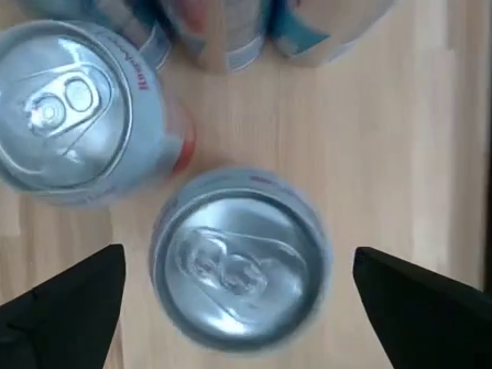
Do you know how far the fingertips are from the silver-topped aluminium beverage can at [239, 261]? approximately 0.003 m
